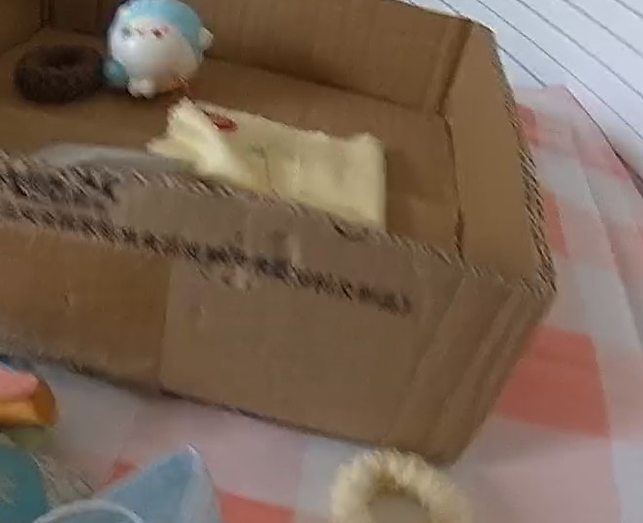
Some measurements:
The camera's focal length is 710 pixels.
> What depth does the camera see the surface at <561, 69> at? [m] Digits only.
0.552
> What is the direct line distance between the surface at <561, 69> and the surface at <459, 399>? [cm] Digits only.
43.2
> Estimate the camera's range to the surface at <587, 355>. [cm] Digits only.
28.5
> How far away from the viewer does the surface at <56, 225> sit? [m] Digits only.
0.181
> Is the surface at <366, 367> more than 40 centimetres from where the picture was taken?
no
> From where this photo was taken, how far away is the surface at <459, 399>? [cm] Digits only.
20.0
